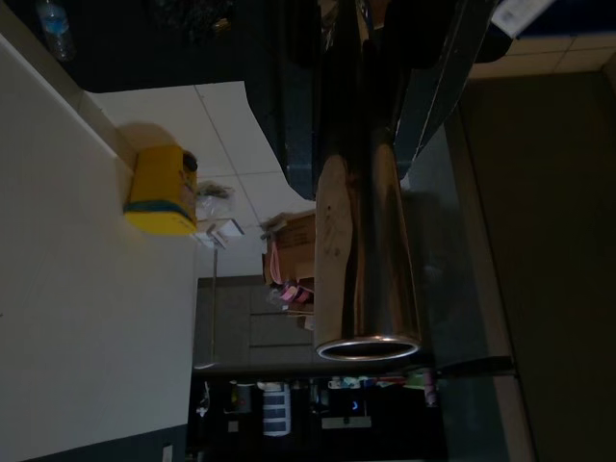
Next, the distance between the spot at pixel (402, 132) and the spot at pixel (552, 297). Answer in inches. approximately 39.7 inches
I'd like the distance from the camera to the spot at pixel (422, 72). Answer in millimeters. approximately 65 millimeters
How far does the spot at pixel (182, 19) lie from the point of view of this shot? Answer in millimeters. approximately 856 millimeters
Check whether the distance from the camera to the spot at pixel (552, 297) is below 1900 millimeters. yes
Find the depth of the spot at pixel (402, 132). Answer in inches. approximately 2.8 inches
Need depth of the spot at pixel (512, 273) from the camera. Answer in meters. approximately 0.913 meters
